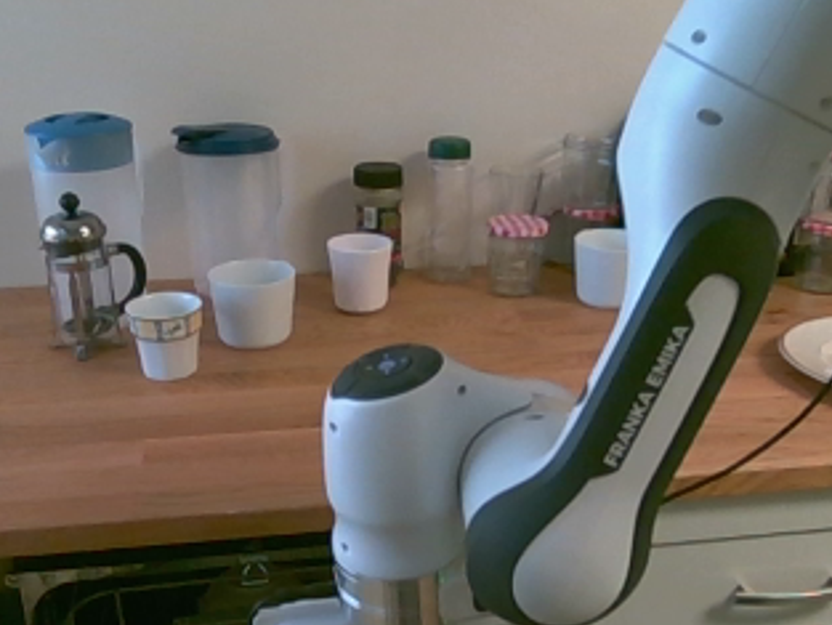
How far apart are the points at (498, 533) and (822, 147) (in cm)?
26.4
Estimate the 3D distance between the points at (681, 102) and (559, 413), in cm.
20.1
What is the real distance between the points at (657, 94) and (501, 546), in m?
0.255
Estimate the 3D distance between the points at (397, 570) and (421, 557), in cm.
1.7
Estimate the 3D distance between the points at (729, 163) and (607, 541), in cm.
20.5
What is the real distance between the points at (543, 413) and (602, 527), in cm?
10.8
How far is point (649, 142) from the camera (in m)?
0.562
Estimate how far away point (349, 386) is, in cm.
64.4
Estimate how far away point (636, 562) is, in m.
0.578
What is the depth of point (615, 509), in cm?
56.4
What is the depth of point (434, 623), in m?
0.690
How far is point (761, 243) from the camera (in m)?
0.534
